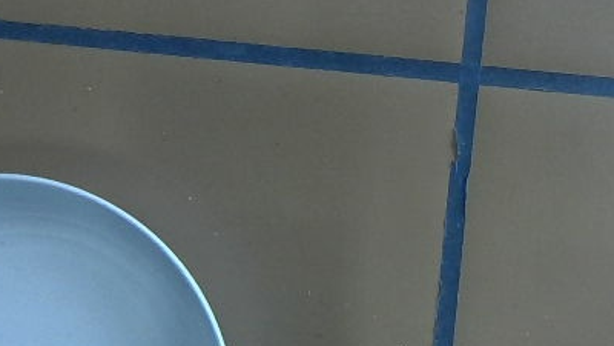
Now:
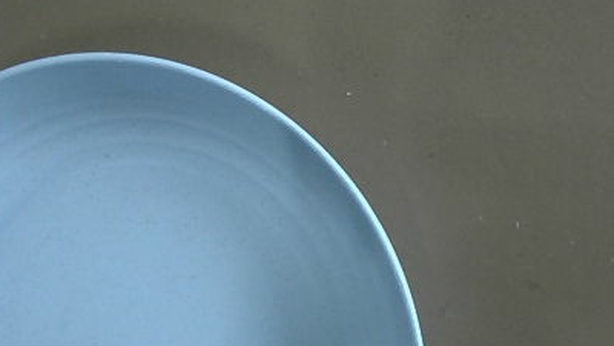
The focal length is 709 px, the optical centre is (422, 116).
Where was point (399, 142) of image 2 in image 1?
[226, 233]
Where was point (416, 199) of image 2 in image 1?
[237, 274]
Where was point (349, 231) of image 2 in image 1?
[184, 300]
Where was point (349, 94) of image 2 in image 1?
[189, 198]
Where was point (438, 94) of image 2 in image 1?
[254, 199]
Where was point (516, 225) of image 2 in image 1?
[308, 292]
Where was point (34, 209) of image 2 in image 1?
out of view
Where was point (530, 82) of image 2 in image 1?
[319, 191]
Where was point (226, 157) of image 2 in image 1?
[94, 245]
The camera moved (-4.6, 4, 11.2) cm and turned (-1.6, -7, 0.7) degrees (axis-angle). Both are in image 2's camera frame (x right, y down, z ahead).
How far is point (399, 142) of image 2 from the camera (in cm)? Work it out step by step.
In image 1: (226, 233)
Lens distortion: small
Without the rotation = (226, 233) rotated by (1.6, 7, -0.7) degrees = (319, 212)
Parallax in x = 319 - 399 = -80 px
Pixels from centre = 319 - 422 = -103 px
Depth = (focal length * move right - pixels from centre * move ahead) / parallax = (709 * (-4.6) - (-103) * 11.2) / (-80) = (-3261.4 - (-1153.6)) / (-80) = -2107.8 / (-80) = 26.3 cm
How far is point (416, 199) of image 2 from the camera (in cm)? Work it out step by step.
In image 1: (237, 274)
Lens distortion: small
Without the rotation = (237, 274) rotated by (1.6, 7, -0.7) degrees = (330, 252)
Parallax in x = 330 - 416 = -86 px
Pixels from centre = 330 - 422 = -92 px
Depth = (focal length * move right - pixels from centre * move ahead) / parallax = (709 * (-4.6) - (-92) * 11.2) / (-86) = (-3261.4 - (-1030.4)) / (-86) = -2231 / (-86) = 25.9 cm
